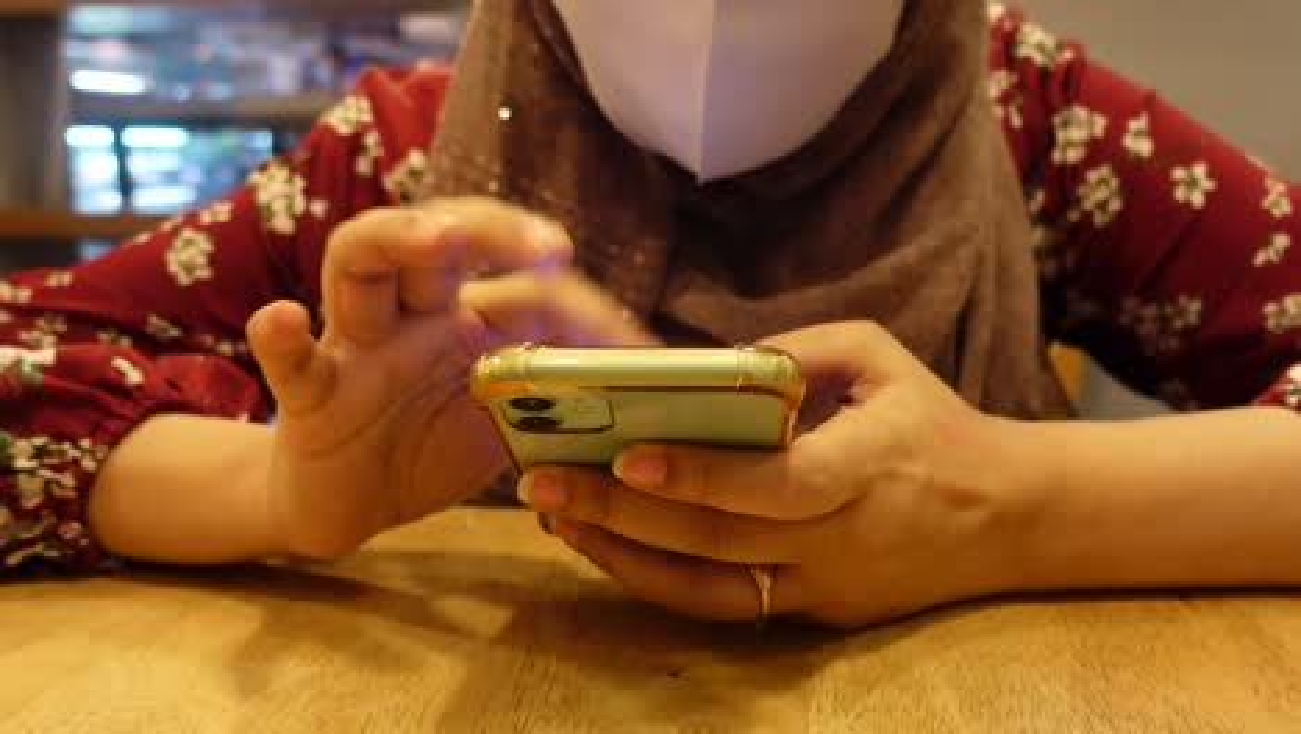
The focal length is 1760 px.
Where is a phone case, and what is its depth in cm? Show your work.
Pixel: (635, 398)
Edges: (479, 401), (802, 396)
Span in pixels = √((802 - 479)² + (401 - 396)²) = 323 px
Real span ≈ 8.0 cm
Depth = focal length · real span / span in pixels = 1760 · 8.0 / 323 = 43.6 cm
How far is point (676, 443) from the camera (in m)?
0.470
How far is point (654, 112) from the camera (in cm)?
62.2
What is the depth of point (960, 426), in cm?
53.9
